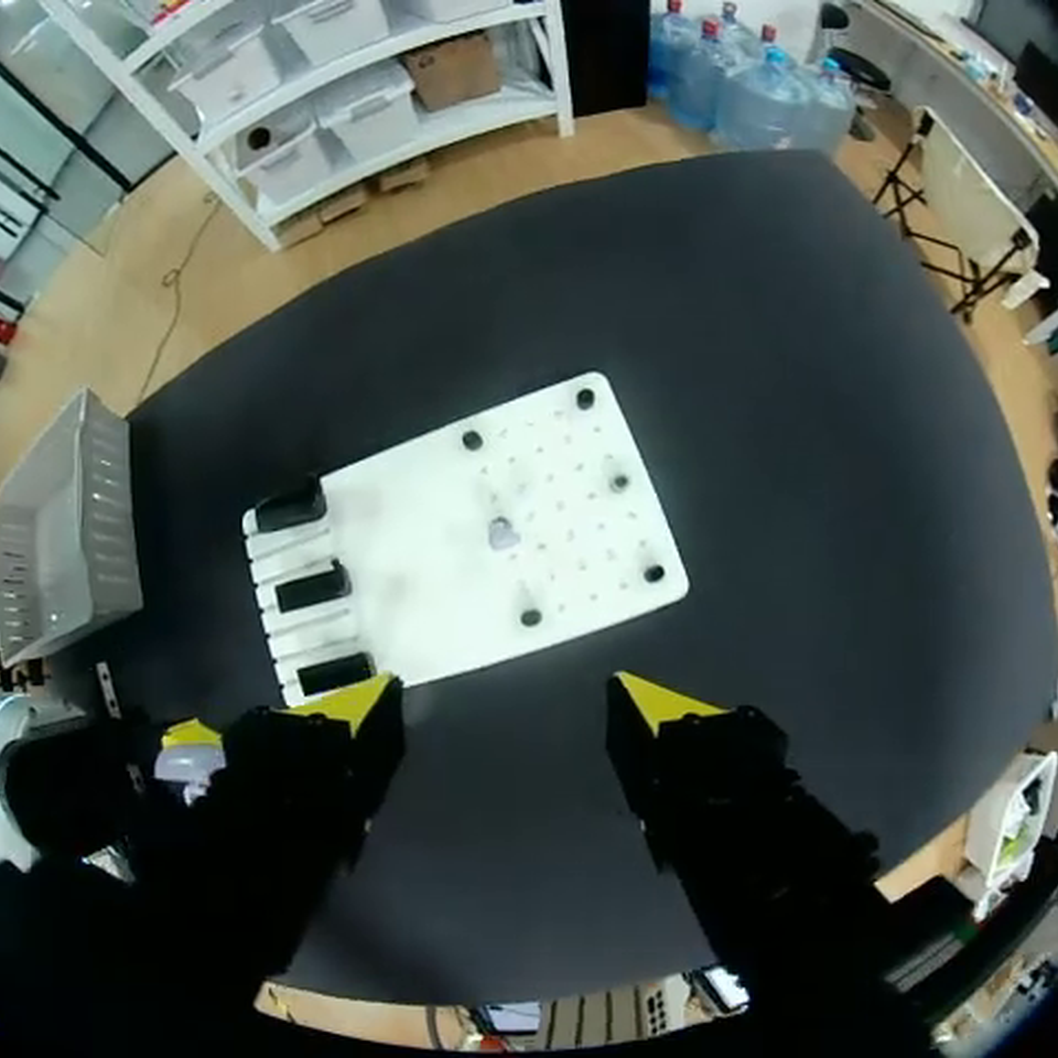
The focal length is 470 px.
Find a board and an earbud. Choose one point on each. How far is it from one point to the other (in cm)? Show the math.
Board: at (571, 576), depth ≈ 28.7 cm
Earbud: at (501, 532), depth ≈ 26.8 cm
Gap across the image ≈ 5.1 cm
Depth gap = 28.7 - 26.8 = 1.9 cm
Straight-line distance = sqrt(gap across the image^2 + depth gap^2) = sqrt(5.1^2 + 1.9^2) = 5.4 cm
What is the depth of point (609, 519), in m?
0.290
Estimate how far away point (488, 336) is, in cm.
32.7
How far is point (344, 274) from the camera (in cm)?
36.1
